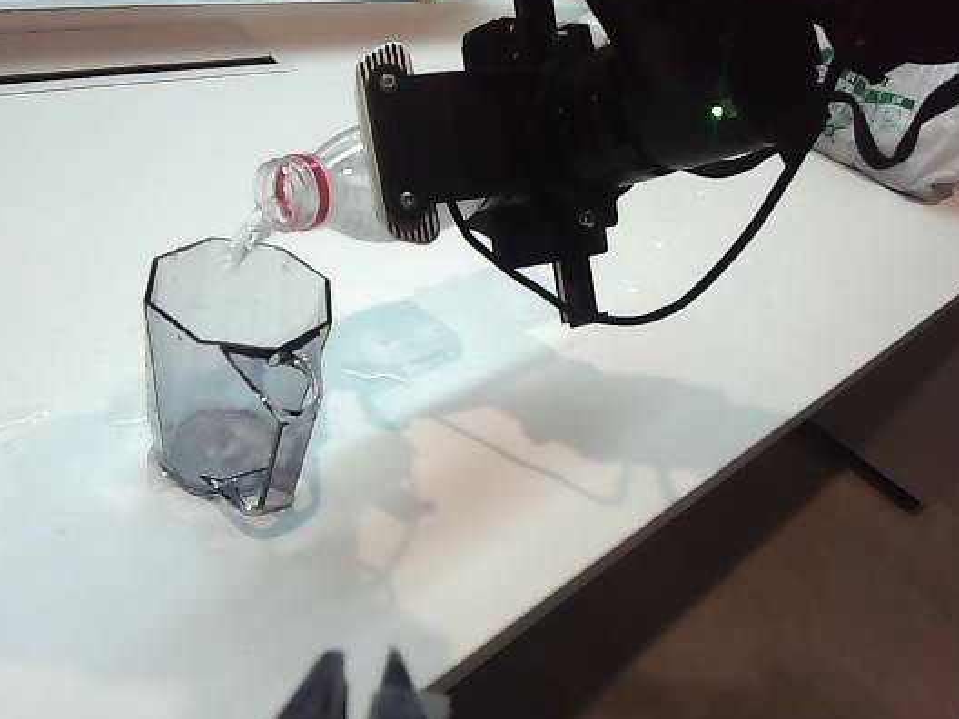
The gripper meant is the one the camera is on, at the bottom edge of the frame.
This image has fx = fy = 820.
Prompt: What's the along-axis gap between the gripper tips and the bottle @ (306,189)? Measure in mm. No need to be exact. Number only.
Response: 272

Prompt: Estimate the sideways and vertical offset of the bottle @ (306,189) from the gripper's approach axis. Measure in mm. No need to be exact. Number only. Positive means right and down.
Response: -52, 28

